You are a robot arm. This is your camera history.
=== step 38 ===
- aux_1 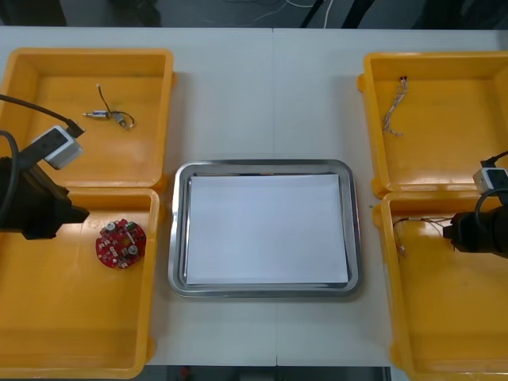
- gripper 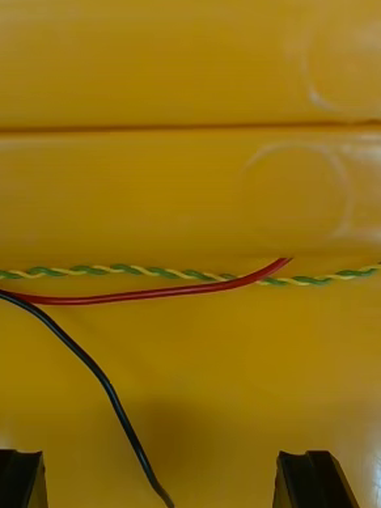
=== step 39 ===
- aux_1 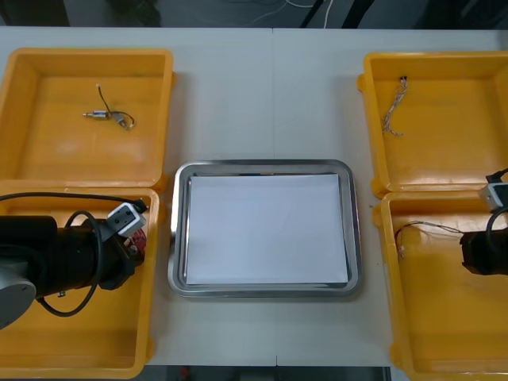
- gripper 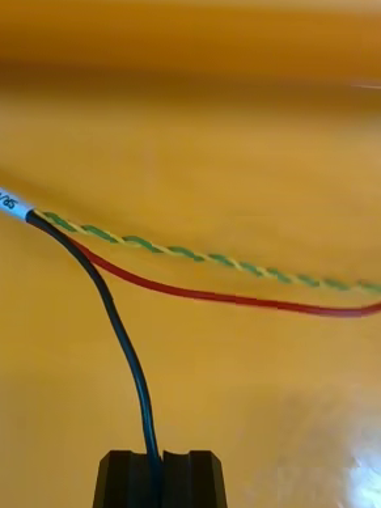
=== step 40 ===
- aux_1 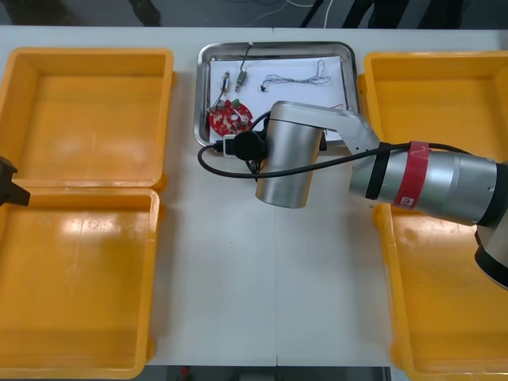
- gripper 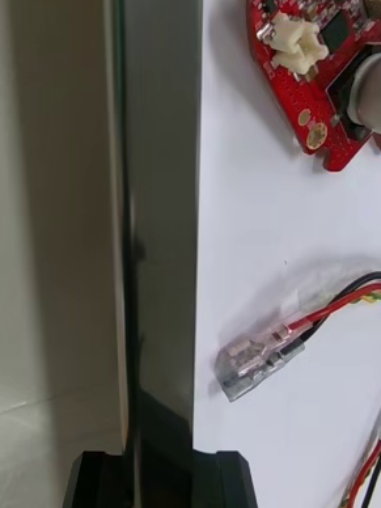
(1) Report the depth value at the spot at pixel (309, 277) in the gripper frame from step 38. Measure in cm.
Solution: 12.8 cm
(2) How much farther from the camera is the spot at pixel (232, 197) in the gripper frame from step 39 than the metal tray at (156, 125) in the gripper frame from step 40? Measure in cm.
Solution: 6.8 cm
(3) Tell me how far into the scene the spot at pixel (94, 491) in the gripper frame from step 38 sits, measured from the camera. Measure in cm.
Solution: 14.3 cm
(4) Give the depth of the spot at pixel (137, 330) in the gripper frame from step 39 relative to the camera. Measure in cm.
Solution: 14.9 cm
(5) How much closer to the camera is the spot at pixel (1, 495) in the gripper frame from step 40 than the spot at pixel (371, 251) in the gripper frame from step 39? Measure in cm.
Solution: 2.9 cm
